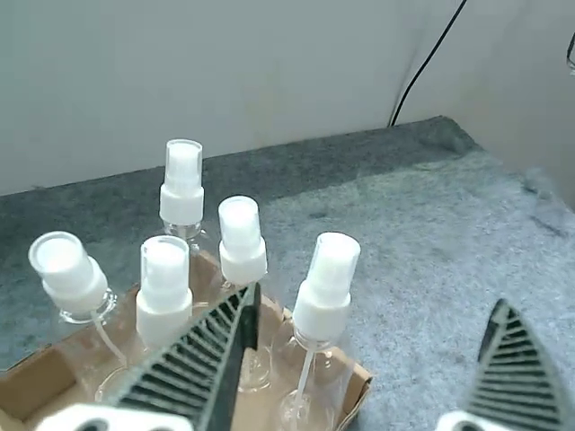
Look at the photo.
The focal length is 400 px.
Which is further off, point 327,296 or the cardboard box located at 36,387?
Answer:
the cardboard box located at 36,387
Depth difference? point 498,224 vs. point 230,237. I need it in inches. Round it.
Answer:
~8 inches
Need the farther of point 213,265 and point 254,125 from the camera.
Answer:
point 254,125
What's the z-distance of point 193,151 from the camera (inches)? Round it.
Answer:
~8 inches
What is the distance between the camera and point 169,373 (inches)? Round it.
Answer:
~3 inches
